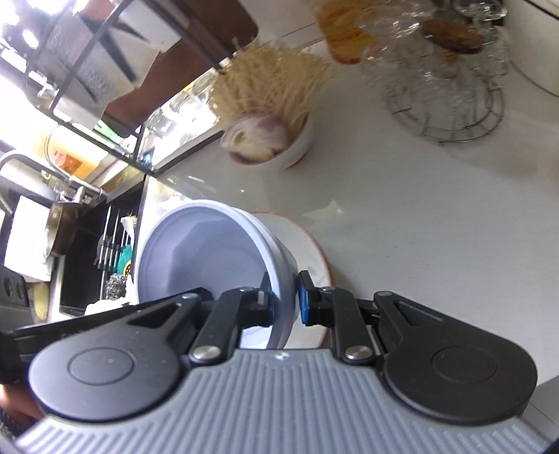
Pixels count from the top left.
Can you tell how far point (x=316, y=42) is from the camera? ~41.9 centimetres
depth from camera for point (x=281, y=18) ~36.2 centimetres
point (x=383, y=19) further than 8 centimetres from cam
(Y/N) Y
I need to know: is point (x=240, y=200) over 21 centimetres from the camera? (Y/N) Y
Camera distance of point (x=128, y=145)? ~52.1 centimetres
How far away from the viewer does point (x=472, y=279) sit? ~19.0 centimetres
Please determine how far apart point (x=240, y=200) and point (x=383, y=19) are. ~29.5 centimetres
